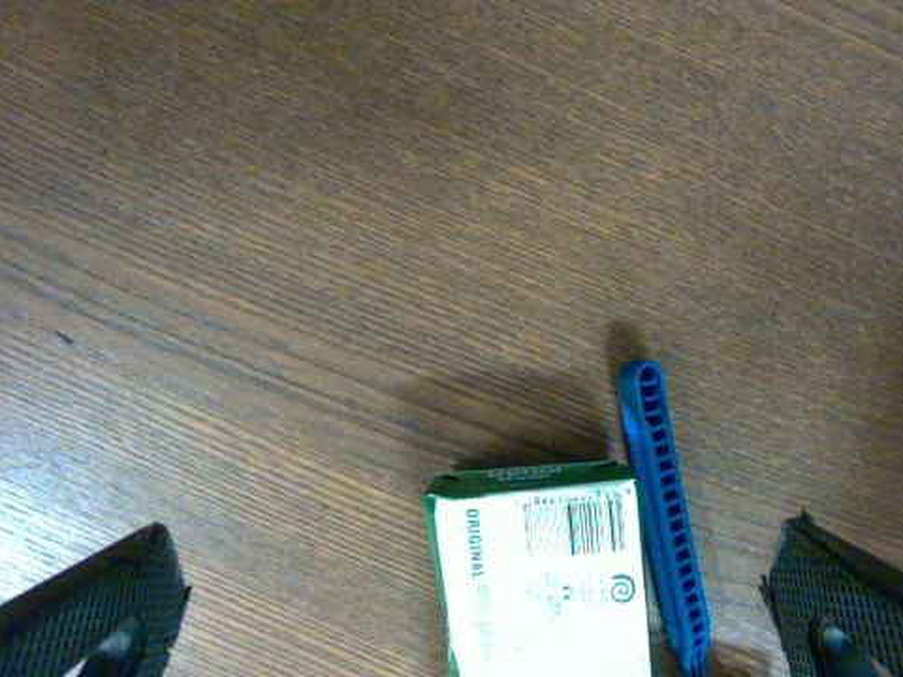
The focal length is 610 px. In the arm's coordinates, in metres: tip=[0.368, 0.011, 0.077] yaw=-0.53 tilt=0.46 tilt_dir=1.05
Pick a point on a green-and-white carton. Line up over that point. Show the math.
Green-and-white carton: pixel (537, 538)
Spot straight below the gripper: (478, 459)
Error right in the image ≈ 0.015 m
Error up in the image ≈ -0.016 m
Image right, in the arm's axes = (cos(yaw), sin(yaw)) = (cos(-0.53), sin(-0.53)) = (0.863, -0.506)
Image up, in the arm's axes = (-sin(yaw), cos(yaw)) = (0.506, 0.863)
Move = error right × image right + error up × image up = 0.015 × (0.863, -0.506) + (-0.016) × (0.506, 0.863) = (0.005, -0.021) m
New position = tip + move = (0.368, 0.011) + (0.005, -0.021) = (0.373, -0.010) m
Length of the move = √(0.005² + (-0.021)²) = 0.022 m
Lined up before moving (within 0.02 m)? 0.022 ≥ 0.02, so no
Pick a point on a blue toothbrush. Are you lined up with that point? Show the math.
Blue toothbrush: pixel (640, 378)
Spot straight below the gripper: (478, 459)
Error right in the image ≈ 0.046 m
Error up in the image ≈ 0.024 m
Image right, in the arm's axes = (cos(yaw), sin(yaw)) = (cos(-0.53), sin(-0.53)) = (0.863, -0.506)
Image up, in the arm's axes = (-sin(yaw), cos(yaw)) = (0.506, 0.863)
Move = error right × image right + error up × image up = 0.046 × (0.863, -0.506) + 0.024 × (0.506, 0.863) = (0.052, -0.003) m
New position = tip + move = (0.368, 0.011) + (0.052, -0.003) = (0.420, 0.008) m
Length of the move = √(0.052² + (-0.003)²) = 0.052 m
Lined up (within 0.02 m)? 0.052 ≥ 0.02, so no
